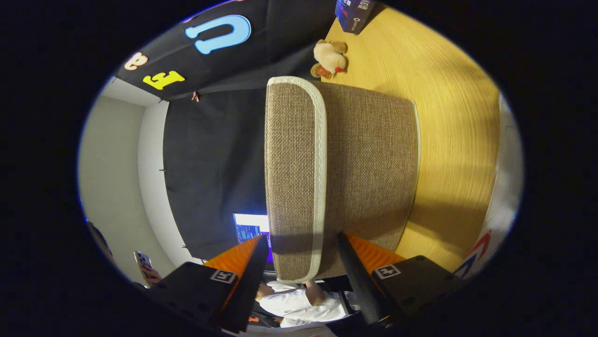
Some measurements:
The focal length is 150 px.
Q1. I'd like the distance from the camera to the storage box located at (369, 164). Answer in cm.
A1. 13.0 cm

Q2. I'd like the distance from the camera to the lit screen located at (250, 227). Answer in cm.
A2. 95.0 cm

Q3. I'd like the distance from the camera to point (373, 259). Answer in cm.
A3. 8.5 cm

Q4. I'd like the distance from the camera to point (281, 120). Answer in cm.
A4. 10.5 cm

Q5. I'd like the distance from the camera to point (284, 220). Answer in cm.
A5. 12.3 cm

